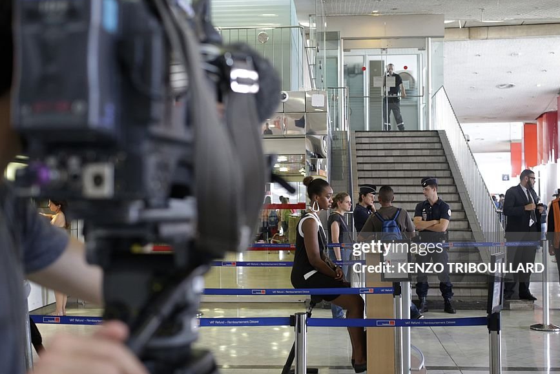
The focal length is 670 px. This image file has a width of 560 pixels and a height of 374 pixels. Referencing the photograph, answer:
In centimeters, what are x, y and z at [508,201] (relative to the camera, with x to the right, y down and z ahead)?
(368, 23, 1084)

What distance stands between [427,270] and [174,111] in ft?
21.3

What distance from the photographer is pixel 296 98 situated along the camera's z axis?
9729mm

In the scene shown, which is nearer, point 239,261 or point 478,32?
point 239,261

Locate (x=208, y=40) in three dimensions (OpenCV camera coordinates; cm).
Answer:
(-8, -16, 72)

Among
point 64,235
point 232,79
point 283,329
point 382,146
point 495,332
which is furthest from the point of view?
point 382,146

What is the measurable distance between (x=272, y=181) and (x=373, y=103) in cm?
1923

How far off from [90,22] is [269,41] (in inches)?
393

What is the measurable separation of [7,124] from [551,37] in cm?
2001

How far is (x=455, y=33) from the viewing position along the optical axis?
65.1ft

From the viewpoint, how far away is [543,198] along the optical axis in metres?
27.6

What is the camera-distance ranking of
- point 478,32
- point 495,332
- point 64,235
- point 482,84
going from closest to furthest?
point 64,235 → point 495,332 → point 478,32 → point 482,84

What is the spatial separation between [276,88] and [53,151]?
1.07ft

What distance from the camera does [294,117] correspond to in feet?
31.7

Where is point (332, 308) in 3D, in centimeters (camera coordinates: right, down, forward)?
(59, 135, 747)

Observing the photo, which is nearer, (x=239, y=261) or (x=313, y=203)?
(x=313, y=203)

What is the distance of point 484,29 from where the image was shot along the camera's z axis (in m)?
19.4

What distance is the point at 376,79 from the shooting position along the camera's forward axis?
19.9 meters

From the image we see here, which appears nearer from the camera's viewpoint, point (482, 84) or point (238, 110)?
point (238, 110)

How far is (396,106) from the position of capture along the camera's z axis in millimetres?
19747

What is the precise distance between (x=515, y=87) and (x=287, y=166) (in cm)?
1770

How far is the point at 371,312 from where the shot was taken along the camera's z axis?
223 inches

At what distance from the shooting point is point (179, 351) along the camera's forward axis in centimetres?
64
